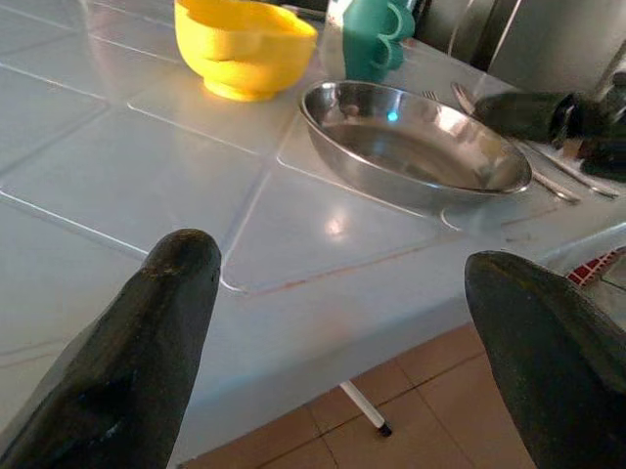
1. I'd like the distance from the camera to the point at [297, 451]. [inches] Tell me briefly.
The distance from the camera to the point at [297, 451] is 32.8 inches.
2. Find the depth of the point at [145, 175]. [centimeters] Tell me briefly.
The point at [145, 175] has a depth from the camera of 20.4 centimeters.
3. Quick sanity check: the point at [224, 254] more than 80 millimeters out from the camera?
Yes
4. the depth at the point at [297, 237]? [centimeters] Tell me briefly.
The z-distance from the camera to the point at [297, 237] is 19.0 centimeters.
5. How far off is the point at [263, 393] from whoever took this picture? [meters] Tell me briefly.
The estimated depth of the point at [263, 393] from the camera is 0.130 meters.
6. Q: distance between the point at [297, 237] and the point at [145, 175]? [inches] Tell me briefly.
The straight-line distance between the point at [297, 237] and the point at [145, 175] is 3.4 inches.
